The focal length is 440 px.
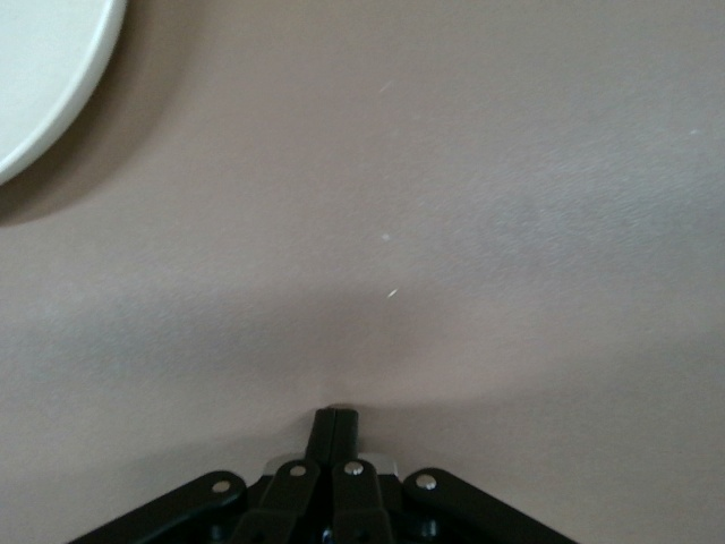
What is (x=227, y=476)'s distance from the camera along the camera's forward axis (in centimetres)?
11.2

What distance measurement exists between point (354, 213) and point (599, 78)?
101 millimetres

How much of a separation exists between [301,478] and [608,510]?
0.114 m

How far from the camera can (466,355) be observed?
15.7cm

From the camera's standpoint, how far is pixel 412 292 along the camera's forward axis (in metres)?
0.159

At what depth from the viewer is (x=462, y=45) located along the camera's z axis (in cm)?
15.9

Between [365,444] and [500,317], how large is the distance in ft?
0.220

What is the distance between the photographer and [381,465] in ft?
0.509

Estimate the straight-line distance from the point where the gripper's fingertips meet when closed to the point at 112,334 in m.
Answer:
0.093

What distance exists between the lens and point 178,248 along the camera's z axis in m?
0.165

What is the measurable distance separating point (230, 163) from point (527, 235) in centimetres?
11.2

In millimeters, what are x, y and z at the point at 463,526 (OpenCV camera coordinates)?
(21, 54, 94)

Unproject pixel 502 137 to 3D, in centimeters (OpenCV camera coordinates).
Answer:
(5.0, -4.9, 15.8)

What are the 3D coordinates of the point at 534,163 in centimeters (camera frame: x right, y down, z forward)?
(6.1, -4.0, 15.7)

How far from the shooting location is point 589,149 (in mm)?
156

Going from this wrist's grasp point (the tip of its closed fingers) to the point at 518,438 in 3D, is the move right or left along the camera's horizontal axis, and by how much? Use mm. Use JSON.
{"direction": "right", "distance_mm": 65}

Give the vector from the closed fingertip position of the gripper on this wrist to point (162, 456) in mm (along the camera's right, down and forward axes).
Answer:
(-66, 9, 1)

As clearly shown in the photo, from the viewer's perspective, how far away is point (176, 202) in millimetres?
166

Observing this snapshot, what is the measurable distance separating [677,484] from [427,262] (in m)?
0.116

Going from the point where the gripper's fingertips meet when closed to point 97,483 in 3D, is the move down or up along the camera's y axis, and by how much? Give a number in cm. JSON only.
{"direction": "down", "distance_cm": 2.1}

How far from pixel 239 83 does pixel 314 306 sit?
8.9cm

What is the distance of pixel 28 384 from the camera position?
0.169m
